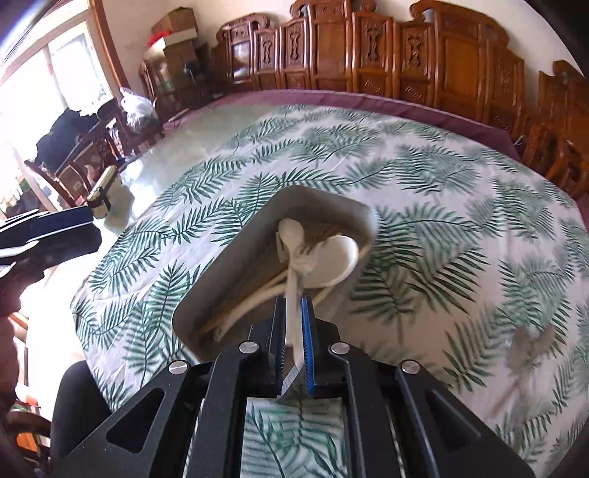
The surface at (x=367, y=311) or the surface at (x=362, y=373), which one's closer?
The surface at (x=362, y=373)
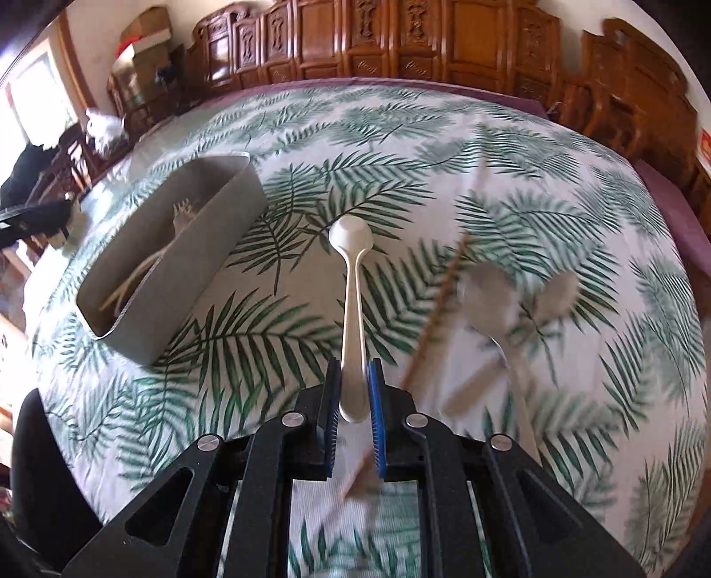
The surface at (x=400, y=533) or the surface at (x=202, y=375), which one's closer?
The surface at (x=400, y=533)
